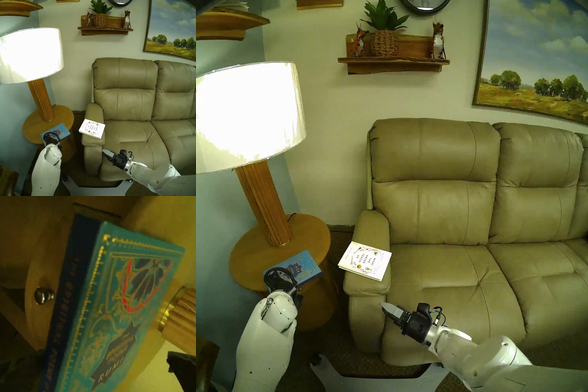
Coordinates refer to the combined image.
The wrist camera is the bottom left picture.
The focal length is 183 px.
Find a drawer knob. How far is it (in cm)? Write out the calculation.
Location: (41, 295)
Opposite edges: (34, 298), (53, 290)
Apparent size = √((53 - 34)² + (298 - 290)²) = 21 px
Physical size ≈ 2.1 cm
Depth = focal length · physical size / apparent size = 183 · 2.1 / 21 = 18.3 cm
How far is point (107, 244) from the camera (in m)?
0.087
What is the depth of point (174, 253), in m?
0.184
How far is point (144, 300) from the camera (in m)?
0.176
